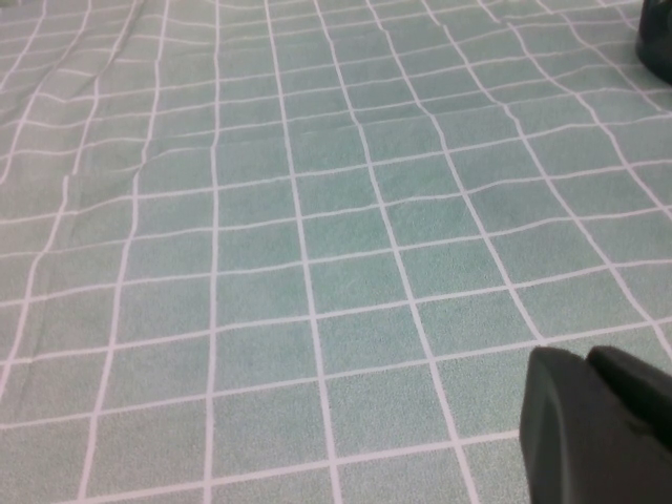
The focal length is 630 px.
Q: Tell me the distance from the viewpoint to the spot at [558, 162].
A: Approximately 37.0 cm
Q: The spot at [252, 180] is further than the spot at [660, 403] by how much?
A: Approximately 29.5 cm
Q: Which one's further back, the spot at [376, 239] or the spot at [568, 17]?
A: The spot at [568, 17]
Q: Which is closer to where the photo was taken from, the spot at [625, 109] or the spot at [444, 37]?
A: The spot at [625, 109]
